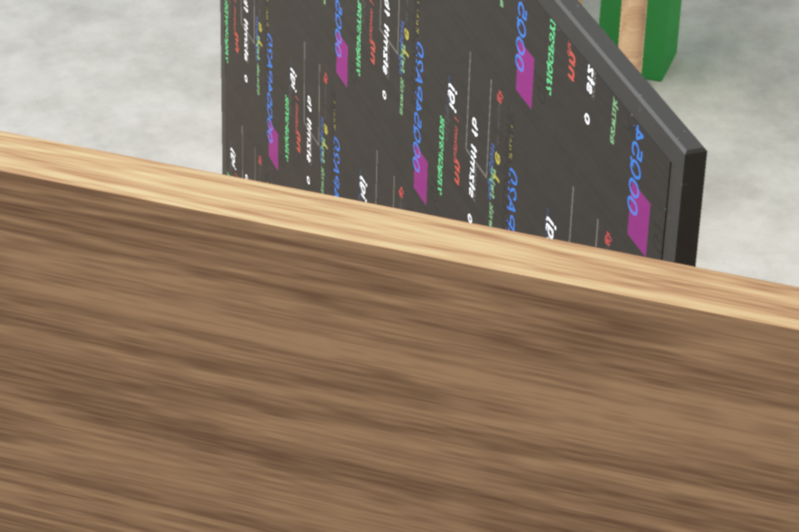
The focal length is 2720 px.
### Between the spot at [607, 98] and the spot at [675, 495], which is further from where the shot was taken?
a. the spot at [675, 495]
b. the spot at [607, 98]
b. the spot at [607, 98]

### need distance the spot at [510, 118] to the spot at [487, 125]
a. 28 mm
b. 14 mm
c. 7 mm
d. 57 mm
a. 28 mm

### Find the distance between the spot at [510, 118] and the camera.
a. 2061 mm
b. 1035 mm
b. 1035 mm

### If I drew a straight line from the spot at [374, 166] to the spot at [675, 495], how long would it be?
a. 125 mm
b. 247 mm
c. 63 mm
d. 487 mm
d. 487 mm

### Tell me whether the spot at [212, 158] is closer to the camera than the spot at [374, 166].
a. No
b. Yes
a. No

